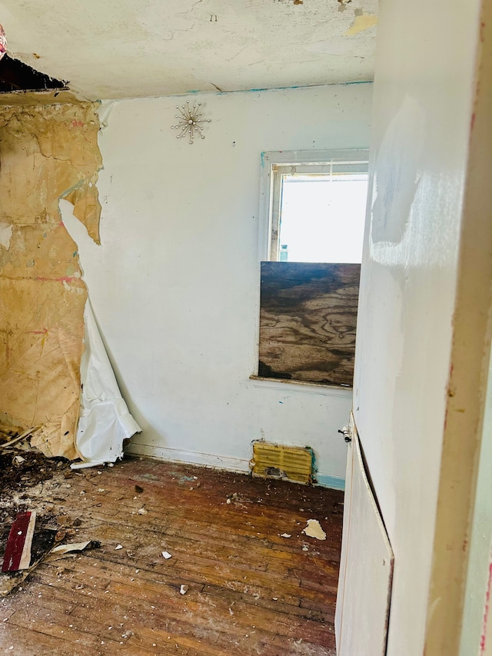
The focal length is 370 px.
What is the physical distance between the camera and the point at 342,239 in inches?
90.7

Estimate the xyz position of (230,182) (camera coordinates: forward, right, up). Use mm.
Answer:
(2426, -103, 948)

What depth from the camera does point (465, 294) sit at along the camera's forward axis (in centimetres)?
36

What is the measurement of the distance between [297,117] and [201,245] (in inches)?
38.9

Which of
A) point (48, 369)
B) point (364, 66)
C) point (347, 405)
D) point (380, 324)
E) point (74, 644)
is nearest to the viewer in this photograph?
point (380, 324)

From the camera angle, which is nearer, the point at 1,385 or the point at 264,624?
the point at 264,624

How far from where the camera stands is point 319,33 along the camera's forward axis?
1698 mm

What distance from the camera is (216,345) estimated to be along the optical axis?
262cm

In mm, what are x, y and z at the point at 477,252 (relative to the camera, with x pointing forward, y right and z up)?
(353, 219, 72)

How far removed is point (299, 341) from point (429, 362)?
6.56 ft

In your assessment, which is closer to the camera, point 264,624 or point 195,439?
point 264,624

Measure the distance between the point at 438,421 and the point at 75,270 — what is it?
2.86 meters

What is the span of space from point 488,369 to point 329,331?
202 centimetres

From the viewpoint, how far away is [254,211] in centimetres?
241

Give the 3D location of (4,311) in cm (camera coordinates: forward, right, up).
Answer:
(297, -193, 14)

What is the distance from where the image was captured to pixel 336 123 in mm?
2219

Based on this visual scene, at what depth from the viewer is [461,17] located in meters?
0.38

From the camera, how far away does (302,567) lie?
1821mm

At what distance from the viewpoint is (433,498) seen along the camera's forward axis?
1.32ft

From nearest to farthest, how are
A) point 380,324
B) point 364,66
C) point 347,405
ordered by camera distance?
point 380,324 → point 364,66 → point 347,405

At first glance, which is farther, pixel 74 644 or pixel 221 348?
pixel 221 348

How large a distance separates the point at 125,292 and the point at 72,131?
47.0 inches

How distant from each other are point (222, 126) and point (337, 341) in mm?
1565
